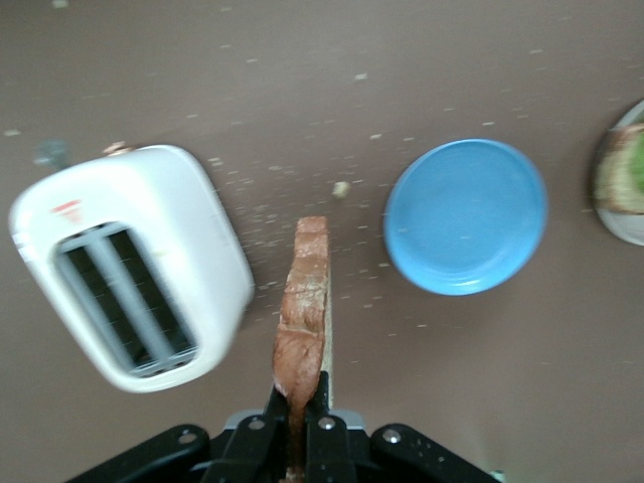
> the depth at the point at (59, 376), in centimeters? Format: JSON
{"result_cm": 55.4}
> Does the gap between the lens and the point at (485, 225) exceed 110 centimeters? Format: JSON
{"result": false}
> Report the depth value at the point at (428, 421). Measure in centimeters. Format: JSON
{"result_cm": 60.0}
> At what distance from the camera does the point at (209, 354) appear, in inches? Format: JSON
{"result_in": 14.4}
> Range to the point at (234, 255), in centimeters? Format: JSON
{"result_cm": 47.3}
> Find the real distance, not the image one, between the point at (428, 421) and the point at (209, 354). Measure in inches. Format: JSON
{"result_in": 15.5}
